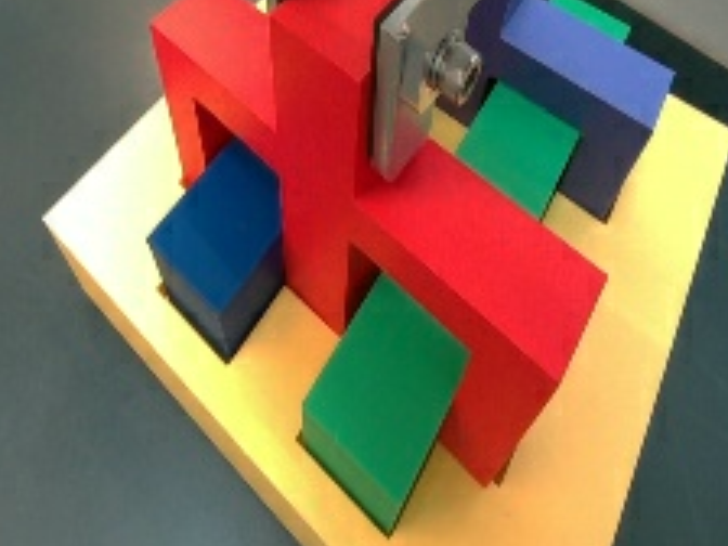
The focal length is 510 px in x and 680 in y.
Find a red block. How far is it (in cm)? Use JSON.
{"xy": [511, 290], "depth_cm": 12.7}
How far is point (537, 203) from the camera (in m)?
0.189
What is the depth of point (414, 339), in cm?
16.2
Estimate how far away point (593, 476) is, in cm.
17.3
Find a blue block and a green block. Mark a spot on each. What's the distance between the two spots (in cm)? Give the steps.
Blue block: at (216, 251), depth ~ 17.7 cm
Green block: at (378, 404), depth ~ 15.2 cm
Difference across the image ~ 6.3 cm
Depth difference = 17.7 - 15.2 = 2.5 cm
Straight-line distance = sqrt(difference across the image**2 + depth difference**2) = sqrt(6.3**2 + 2.5**2) = 6.8 cm
